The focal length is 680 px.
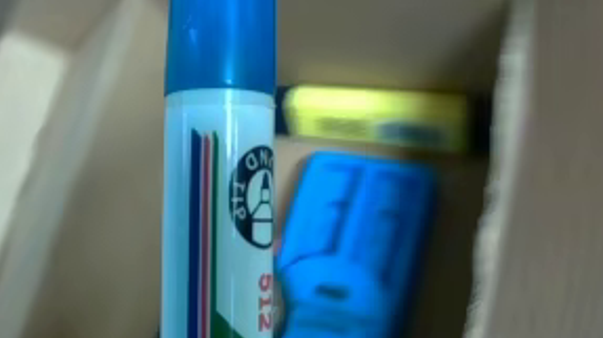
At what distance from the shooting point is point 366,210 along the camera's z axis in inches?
11.08

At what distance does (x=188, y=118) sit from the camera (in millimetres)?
84

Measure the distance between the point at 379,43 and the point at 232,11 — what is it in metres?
0.180

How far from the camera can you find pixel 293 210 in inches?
11.36

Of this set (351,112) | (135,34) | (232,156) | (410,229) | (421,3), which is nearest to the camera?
(232,156)

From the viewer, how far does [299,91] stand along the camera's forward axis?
0.305 meters

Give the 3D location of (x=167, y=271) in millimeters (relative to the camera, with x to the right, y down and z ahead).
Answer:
(-17, 13, 83)

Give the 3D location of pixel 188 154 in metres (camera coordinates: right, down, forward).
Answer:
(-0.014, -0.002, 0.083)

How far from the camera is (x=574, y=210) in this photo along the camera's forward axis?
0.282m

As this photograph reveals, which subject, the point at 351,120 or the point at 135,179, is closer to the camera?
the point at 135,179

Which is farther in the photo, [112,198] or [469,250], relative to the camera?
[469,250]

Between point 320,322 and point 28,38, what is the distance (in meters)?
0.222

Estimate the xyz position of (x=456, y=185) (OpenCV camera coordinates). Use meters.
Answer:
(0.063, 0.007, 0.296)

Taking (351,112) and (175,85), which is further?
(351,112)

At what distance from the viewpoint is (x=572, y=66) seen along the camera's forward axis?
0.303 meters

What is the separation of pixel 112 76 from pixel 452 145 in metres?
0.139

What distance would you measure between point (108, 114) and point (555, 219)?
0.178 meters

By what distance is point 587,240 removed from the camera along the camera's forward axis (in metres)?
0.277

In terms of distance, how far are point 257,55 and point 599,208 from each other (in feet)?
0.748

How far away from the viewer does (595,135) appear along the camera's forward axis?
290 mm

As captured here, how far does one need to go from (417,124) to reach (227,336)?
21.9 centimetres

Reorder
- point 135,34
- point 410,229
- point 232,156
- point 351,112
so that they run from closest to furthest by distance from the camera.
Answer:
point 232,156 → point 135,34 → point 410,229 → point 351,112

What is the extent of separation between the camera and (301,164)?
0.318 m
